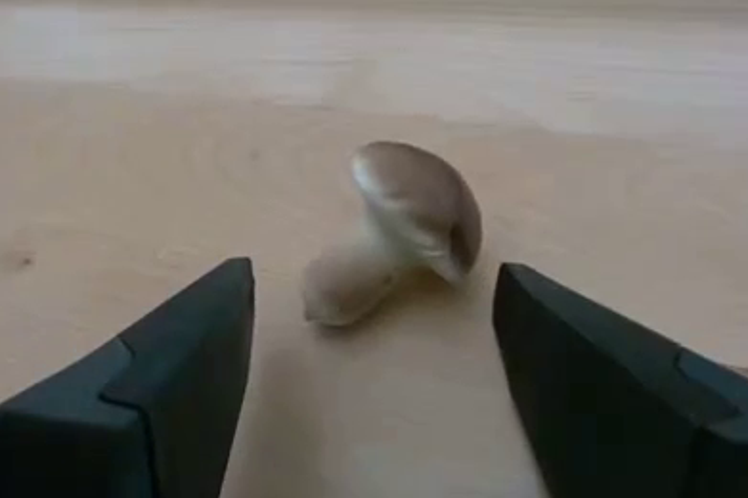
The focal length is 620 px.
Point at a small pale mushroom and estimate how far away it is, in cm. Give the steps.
Position in the image: (421, 225)
Edge pixels: (370, 311), (437, 156)
Size in the image = sqrt((437 - 370)**2 + (311 - 156)**2) = 169 px
Actual size ~ 3.1 cm
Depth = focal length * actual size / size in the image = 620 * 3.1 / 169 = 11.4 cm
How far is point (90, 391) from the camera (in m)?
0.061
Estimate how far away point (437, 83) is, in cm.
15.3
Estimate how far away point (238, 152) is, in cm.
15.2
